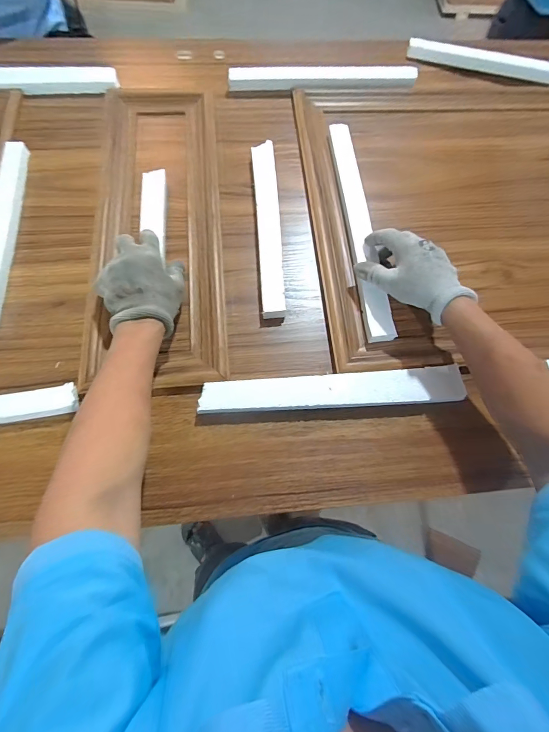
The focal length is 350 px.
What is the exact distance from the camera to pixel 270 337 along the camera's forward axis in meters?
0.470

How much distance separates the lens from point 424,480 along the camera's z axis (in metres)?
0.421

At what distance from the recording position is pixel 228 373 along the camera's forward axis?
1.442ft

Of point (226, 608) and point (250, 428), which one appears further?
point (250, 428)

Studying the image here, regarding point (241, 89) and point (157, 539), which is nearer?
point (241, 89)

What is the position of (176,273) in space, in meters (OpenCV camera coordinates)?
(-0.127, -0.120, 0.457)

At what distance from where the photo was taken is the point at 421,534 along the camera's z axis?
4.260ft

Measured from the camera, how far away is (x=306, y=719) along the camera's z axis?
17.2 cm

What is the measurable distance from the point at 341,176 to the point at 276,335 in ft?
0.911

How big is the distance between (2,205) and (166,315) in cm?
30.9

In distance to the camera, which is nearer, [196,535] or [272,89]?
[272,89]

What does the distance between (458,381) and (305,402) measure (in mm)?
195

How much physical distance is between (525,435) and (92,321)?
50.3 cm

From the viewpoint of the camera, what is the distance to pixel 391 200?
0.571 metres

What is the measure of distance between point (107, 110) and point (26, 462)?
1.801ft

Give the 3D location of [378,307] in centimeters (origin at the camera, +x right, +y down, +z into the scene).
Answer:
(13.6, -7.7, 46.5)

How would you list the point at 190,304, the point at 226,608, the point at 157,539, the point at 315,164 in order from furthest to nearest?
1. the point at 157,539
2. the point at 315,164
3. the point at 190,304
4. the point at 226,608

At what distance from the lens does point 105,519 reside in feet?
0.939

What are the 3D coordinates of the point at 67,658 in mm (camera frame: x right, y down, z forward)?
(-114, 161, 194)

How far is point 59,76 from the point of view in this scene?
600 mm

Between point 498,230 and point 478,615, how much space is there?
0.519 m

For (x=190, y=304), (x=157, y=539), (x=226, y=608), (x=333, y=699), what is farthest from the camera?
(x=157, y=539)

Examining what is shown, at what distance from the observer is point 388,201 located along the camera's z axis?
1.872 ft
